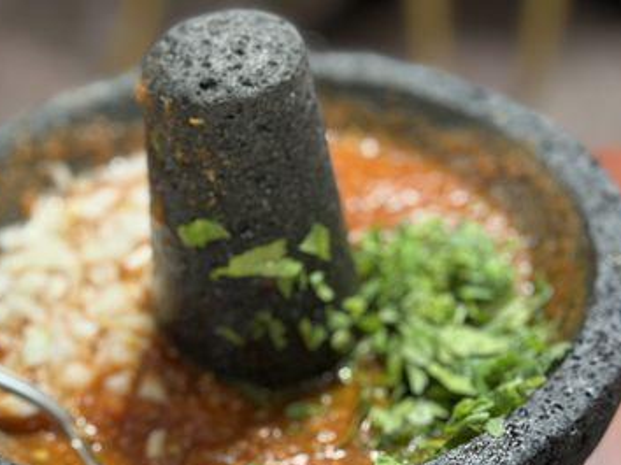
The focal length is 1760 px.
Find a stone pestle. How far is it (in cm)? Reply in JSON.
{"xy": [242, 200], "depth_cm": 43.0}
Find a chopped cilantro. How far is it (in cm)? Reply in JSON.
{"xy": [439, 339], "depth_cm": 44.3}
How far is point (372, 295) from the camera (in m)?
0.467
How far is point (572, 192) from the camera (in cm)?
45.9
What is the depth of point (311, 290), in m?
0.451
